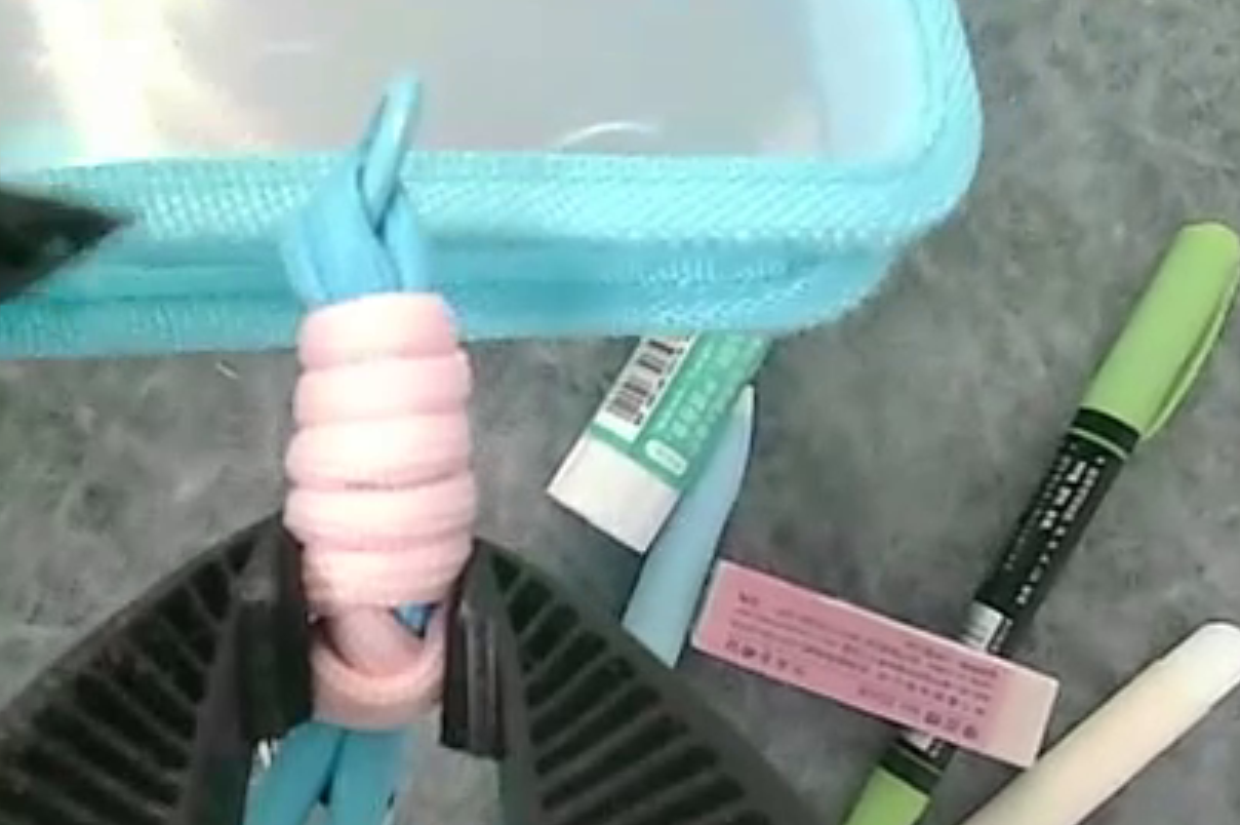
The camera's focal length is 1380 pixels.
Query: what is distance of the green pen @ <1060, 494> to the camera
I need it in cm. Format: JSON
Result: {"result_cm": 25}
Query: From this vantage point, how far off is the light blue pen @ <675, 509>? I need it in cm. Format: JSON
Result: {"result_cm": 24}
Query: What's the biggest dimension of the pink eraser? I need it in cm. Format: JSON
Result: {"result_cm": 6}
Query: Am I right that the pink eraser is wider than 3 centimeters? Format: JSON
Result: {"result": false}
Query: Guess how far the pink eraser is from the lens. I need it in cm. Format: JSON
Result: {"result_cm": 23}
